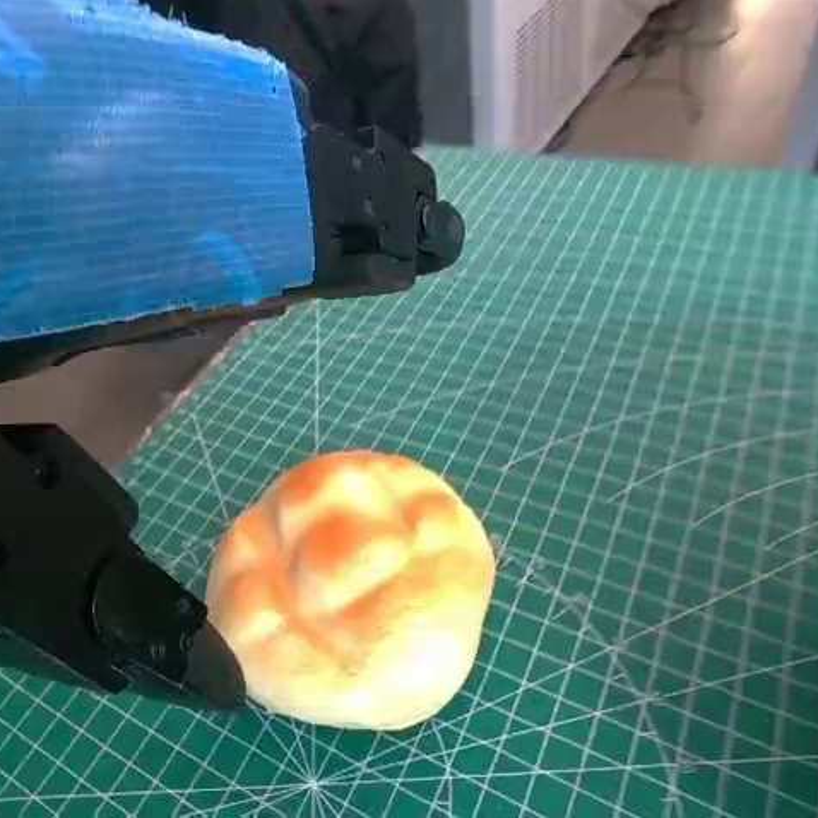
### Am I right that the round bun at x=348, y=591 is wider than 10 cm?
No.

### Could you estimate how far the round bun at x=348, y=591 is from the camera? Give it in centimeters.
That's 16.3 cm.

